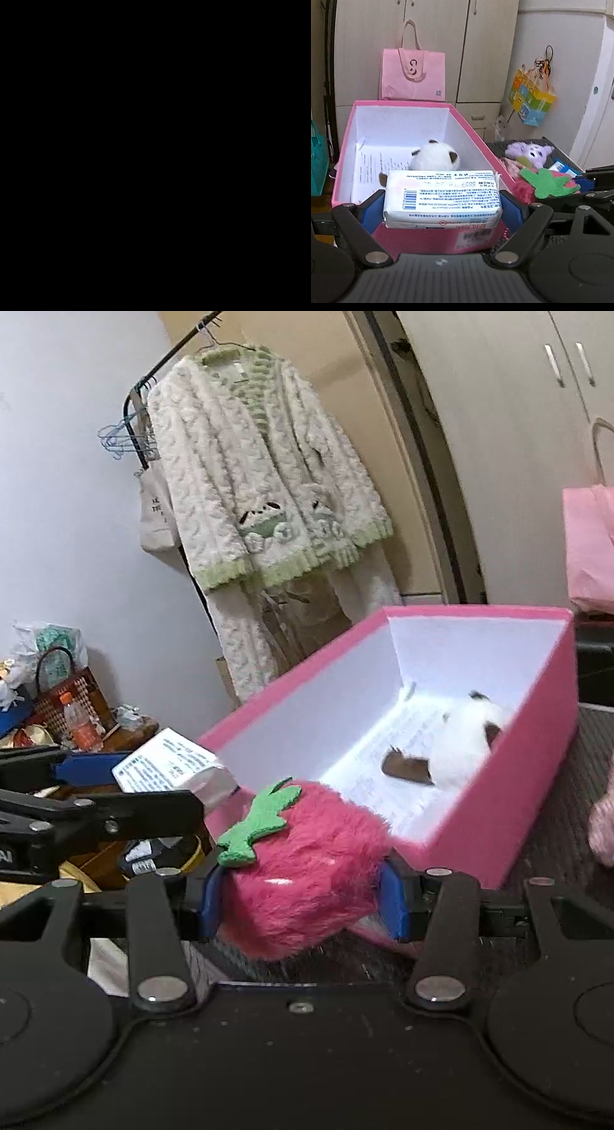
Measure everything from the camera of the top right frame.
**Question:** What is the depth value of the pink box at <407, 106> (cm)?
**Answer:** Approximately 43.3 cm.

**Question:** Is the camera more than 6 cm away from the tissue pack at <441, 195>? (Y/N)
**Answer:** Y

**Question:** Looking at this photo, what's the depth of the spot at pixel <358, 239> (cm)?
**Answer:** Around 6.8 cm.

**Question:** Please determine whether the pink tote bag at <414, 74> is closer to the camera than the panda plush at <434, 158>. (Y/N)
**Answer:** N

**Question:** Tell which is farther away: the spot at pixel <360, 232> or the spot at pixel <314, 112>.
**Answer:** the spot at pixel <314, 112>

**Question:** Length of the straight line joining the pink box at <407, 106> and the panda plush at <434, 158> (cm)?
**Answer:** Around 14.1 cm, point to point.

**Question:** Distance of the spot at pixel <487, 70> from the lens (cm)?
**Answer:** The depth is 128.2 cm.

**Question:** Estimate the extra distance from the camera to the spot at pixel <483, 78> compared with the spot at pixel <331, 95>. Give it in cm.
**Answer:** That's about 30.7 cm.

